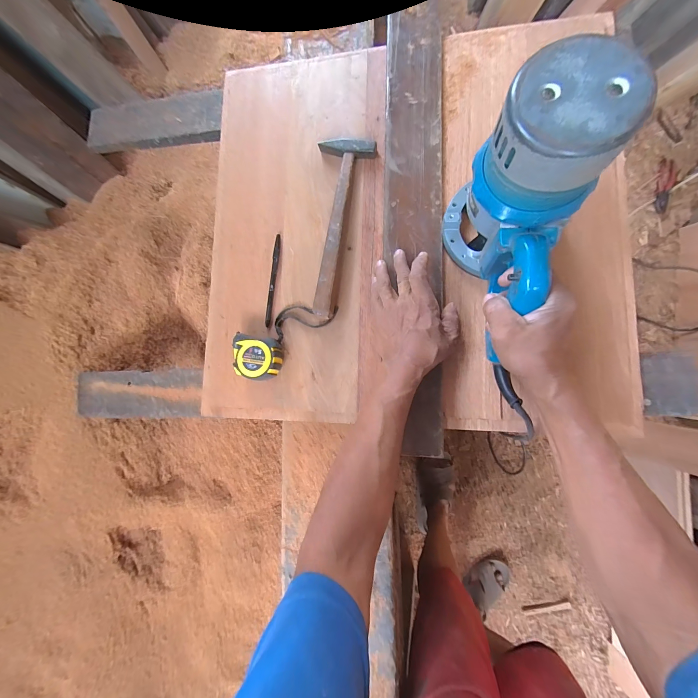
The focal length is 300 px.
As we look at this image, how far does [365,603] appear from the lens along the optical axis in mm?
273

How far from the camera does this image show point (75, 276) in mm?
621

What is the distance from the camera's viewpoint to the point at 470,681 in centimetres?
46.6

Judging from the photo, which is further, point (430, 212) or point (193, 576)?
point (193, 576)

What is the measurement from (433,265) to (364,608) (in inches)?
15.86

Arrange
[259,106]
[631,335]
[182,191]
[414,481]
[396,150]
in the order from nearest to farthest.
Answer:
[631,335] → [396,150] → [259,106] → [182,191] → [414,481]

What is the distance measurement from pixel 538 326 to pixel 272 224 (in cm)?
41.0

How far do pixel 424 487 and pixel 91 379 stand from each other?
932mm

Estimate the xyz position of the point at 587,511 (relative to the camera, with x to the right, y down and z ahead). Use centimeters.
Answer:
(21.9, 14.9, 27.5)

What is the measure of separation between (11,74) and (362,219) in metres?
0.792

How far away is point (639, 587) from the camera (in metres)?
0.241

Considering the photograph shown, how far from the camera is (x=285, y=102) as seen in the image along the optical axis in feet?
1.660

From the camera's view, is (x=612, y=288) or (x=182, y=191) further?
(x=182, y=191)

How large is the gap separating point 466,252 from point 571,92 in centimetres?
20.0

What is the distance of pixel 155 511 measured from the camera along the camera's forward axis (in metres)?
0.618

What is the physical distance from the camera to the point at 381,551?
0.455 metres

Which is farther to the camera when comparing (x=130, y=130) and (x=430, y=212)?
(x=130, y=130)

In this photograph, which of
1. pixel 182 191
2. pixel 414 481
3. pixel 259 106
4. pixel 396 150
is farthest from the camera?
pixel 414 481

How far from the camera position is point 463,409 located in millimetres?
416

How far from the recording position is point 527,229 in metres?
0.314

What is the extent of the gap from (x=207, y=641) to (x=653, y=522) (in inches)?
31.18

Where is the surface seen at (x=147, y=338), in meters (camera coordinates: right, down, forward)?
(-0.432, -0.023, 0.642)

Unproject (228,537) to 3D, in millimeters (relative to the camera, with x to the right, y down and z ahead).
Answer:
(-250, 391, 622)
